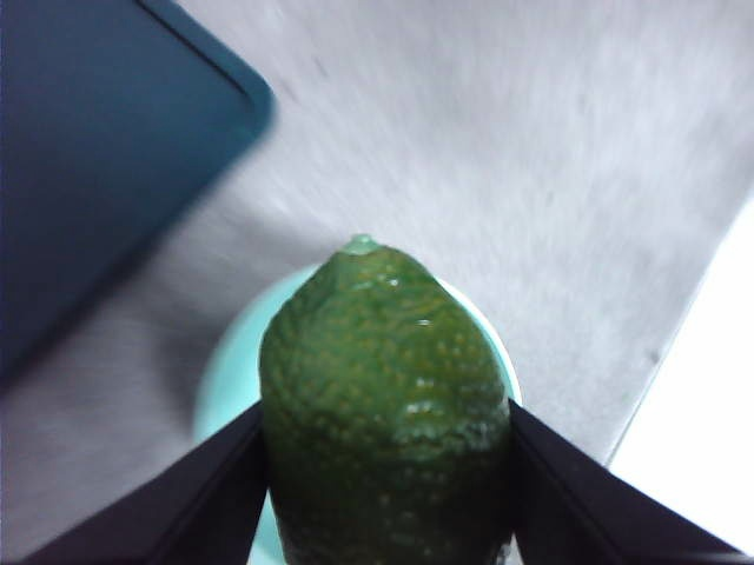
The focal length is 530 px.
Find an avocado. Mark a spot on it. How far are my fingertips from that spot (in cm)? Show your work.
Where the fingertips would meet: pixel (390, 411), depth ≈ 12.3 cm
Avocado: pixel (383, 412), depth ≈ 9.4 cm
Ahead = object depth - fingertip depth = 9.4 - 12.3 = -2.9 cm
Right of the fingertips ≈ -0.1 cm
Down from the fingertips ≈ -0.7 cm
Straight-line distance = √(ahead² + right² + down²) = √((-2.9)² + (-0.1)² + (-0.7)²) = 3.0 cm
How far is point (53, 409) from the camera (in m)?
0.218
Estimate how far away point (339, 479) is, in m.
0.095
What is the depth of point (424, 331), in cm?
10.2
